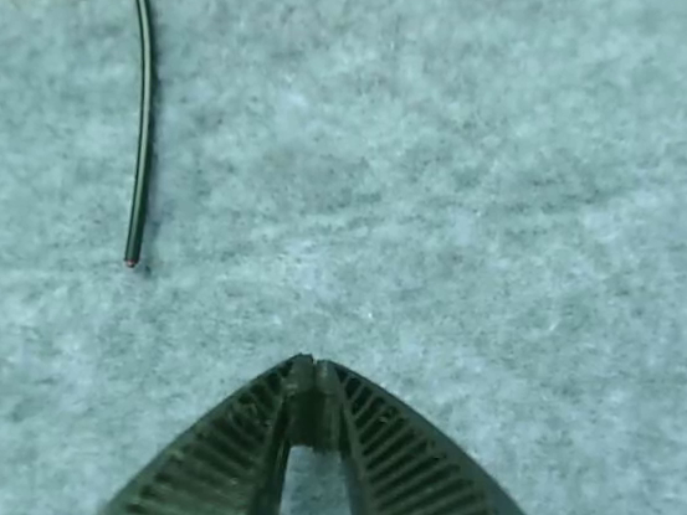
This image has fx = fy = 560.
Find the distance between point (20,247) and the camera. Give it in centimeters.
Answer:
About 13.9 centimeters.
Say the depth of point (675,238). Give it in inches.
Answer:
Around 4.9 inches.
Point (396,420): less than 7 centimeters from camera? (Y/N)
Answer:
N.
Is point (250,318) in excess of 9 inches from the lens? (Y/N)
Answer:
N.
